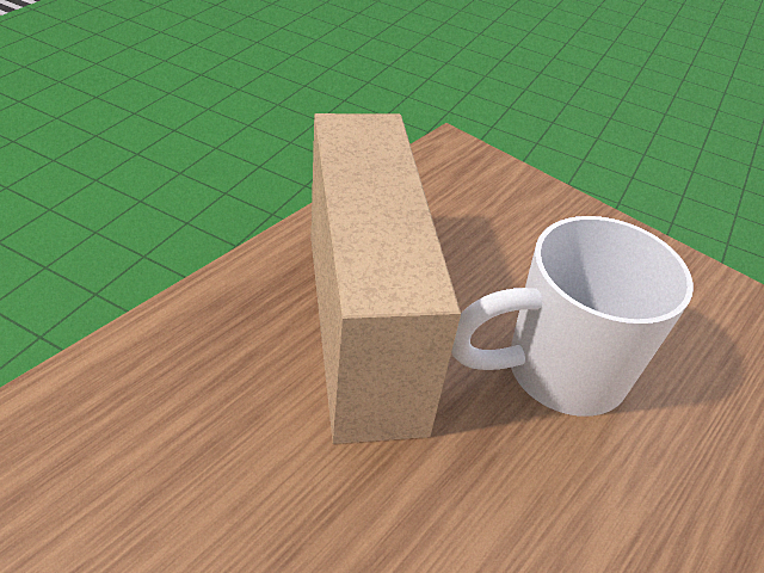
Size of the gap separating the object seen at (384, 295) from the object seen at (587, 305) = 0.3 inches
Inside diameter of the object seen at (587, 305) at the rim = 2.6 inches
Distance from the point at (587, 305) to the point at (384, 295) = 6.0 inches
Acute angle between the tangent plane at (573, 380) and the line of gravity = 3 degrees
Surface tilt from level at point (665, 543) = 0 degrees
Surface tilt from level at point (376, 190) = 0 degrees
